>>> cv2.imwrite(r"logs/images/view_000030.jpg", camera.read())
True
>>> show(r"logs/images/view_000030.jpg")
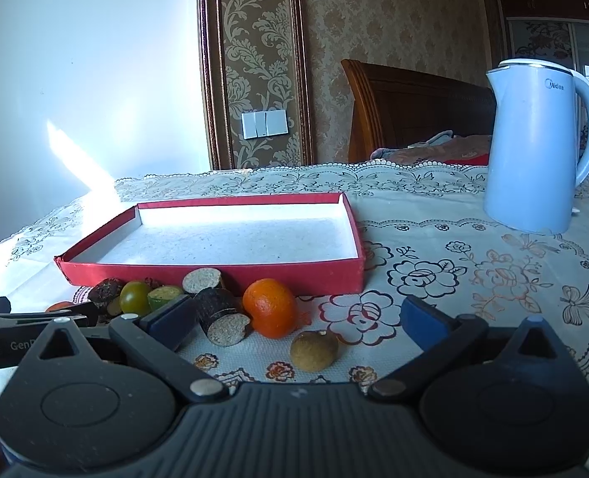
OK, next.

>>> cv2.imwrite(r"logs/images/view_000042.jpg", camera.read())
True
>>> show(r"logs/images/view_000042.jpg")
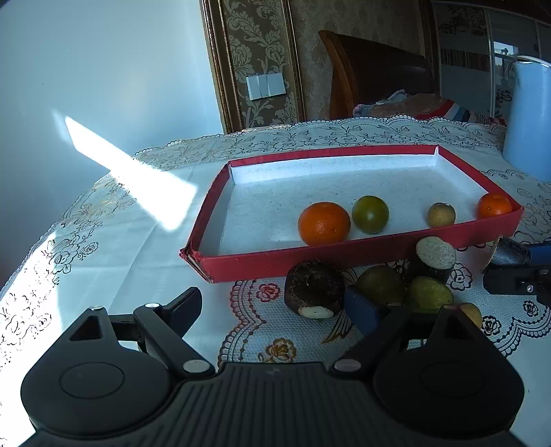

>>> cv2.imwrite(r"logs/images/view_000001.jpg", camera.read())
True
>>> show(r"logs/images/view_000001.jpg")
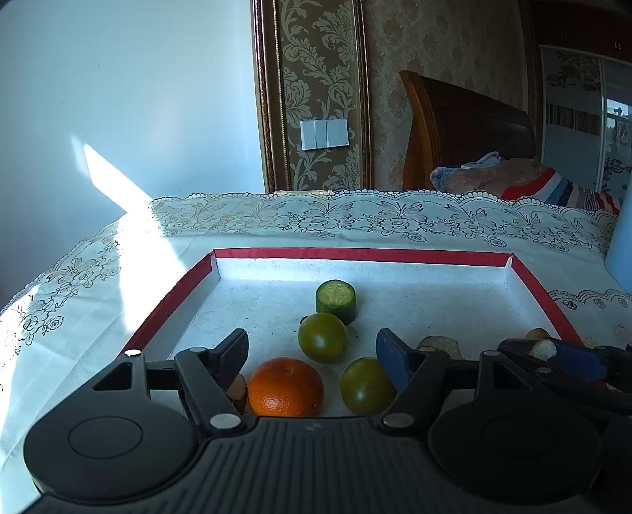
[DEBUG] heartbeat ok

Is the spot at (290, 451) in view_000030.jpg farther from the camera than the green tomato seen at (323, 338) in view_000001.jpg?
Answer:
No
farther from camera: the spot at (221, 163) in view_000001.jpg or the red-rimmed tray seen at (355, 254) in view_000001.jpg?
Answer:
The spot at (221, 163) in view_000001.jpg
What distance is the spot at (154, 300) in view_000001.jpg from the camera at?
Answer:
Approx. 0.278 m
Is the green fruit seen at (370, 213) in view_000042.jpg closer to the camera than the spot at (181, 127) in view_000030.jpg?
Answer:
Yes
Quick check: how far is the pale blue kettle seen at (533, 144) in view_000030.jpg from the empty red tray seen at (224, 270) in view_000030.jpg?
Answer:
Approx. 0.394 m
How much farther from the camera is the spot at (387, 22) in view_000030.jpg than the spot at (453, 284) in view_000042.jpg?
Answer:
1.104 m
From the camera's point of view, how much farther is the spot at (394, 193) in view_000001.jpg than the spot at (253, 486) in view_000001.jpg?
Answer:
Approx. 0.477 m
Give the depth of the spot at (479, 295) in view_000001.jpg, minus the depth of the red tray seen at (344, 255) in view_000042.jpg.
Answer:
0.070 m
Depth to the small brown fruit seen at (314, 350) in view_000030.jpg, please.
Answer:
Approx. 0.181 m
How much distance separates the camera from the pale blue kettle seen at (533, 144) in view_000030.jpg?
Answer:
Approx. 0.299 m
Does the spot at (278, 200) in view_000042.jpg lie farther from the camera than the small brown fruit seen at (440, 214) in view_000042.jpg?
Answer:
Yes
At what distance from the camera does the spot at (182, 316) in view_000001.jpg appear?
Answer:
Approx. 0.234 m
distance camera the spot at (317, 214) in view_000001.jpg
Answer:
Approx. 0.470 m
